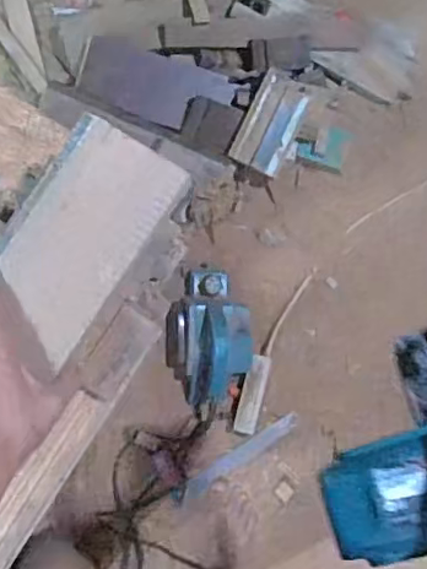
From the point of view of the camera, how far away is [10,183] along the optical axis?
72.2 centimetres

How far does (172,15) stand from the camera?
4.945ft

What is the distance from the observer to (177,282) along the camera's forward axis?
1419mm

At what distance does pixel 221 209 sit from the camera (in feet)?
4.74

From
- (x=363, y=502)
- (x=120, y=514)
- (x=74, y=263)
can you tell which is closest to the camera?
(x=363, y=502)

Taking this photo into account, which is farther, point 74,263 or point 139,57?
point 139,57

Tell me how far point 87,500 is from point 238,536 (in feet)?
1.07

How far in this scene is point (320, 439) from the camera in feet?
4.84

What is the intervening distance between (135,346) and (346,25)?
110.9cm

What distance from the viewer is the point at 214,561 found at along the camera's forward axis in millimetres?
1399

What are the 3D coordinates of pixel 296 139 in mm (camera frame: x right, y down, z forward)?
(179, -315, 1463)

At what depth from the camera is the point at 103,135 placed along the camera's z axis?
0.59 m

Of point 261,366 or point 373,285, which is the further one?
point 373,285

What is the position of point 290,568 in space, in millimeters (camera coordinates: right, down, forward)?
(158, 585, 1430)

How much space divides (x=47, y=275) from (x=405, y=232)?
3.843 feet

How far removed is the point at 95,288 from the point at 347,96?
3.620 feet

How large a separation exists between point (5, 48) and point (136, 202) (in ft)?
3.57

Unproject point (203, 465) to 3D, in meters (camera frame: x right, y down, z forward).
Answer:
(-0.021, 0.364, 1.391)

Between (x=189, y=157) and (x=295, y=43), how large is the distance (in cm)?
39.7

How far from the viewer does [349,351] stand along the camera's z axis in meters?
1.52

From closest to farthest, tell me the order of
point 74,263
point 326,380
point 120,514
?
1. point 74,263
2. point 120,514
3. point 326,380

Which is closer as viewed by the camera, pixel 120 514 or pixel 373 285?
pixel 120 514

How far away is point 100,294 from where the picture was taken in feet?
1.93
